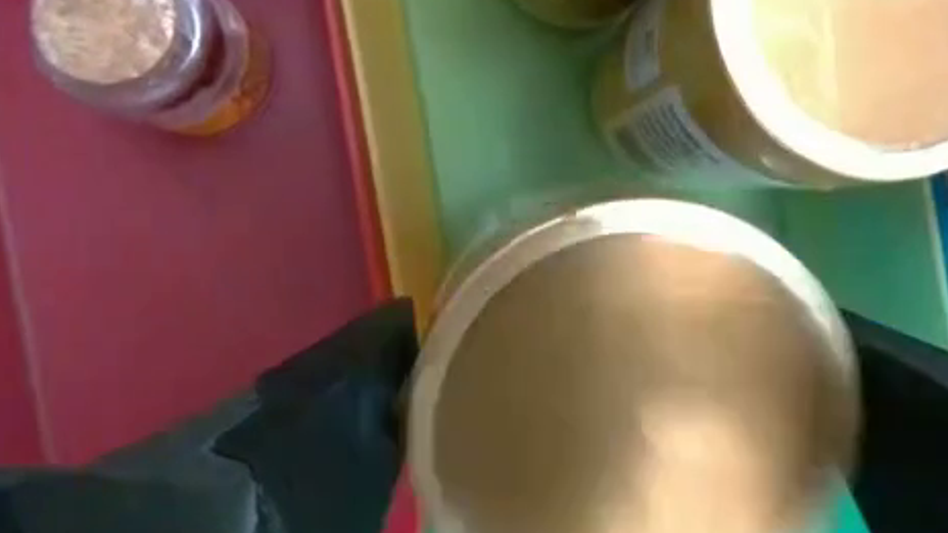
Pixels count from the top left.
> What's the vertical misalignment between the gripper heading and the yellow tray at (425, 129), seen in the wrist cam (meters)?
0.008 m up
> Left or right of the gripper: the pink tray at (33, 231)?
left
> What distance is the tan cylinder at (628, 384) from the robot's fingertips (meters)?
0.029 m
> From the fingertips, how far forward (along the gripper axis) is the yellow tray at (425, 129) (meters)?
0.105 m
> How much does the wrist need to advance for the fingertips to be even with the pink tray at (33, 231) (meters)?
0.087 m
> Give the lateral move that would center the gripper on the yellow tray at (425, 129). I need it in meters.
0.049 m to the left
